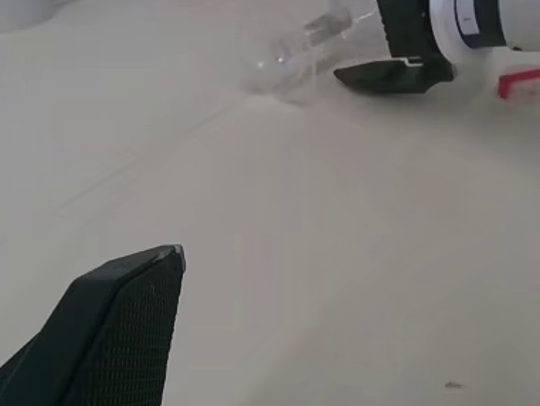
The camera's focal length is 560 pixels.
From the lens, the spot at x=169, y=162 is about 34.8 cm away.
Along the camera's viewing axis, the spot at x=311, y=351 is 21.7 cm out.
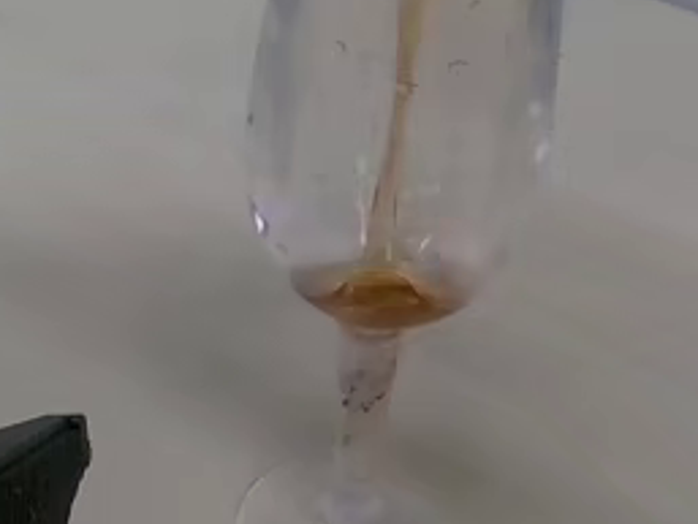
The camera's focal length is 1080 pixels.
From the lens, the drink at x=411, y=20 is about 21.4 cm away.
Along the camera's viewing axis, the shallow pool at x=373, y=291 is 24.6 cm out.
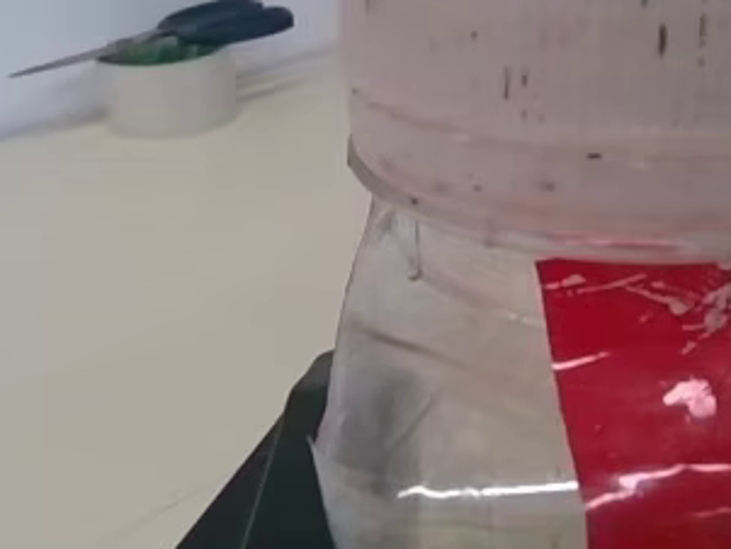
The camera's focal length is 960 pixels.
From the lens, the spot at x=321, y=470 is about 6.9 cm away.
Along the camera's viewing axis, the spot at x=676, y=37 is 5.4 cm out.
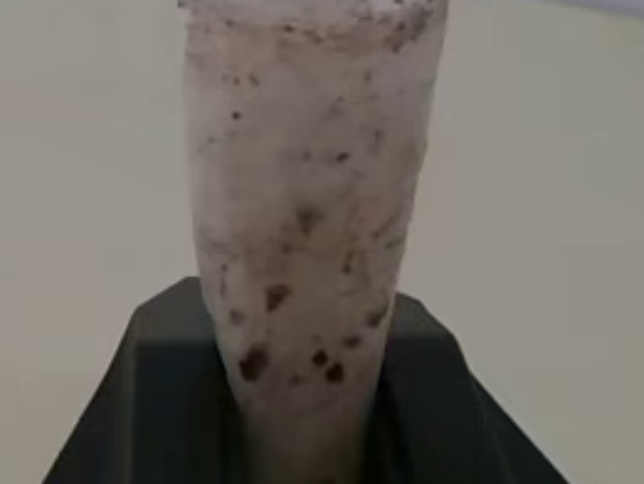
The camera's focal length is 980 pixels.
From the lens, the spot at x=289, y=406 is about 6.9 cm away.
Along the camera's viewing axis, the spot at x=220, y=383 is 7.0 cm out.
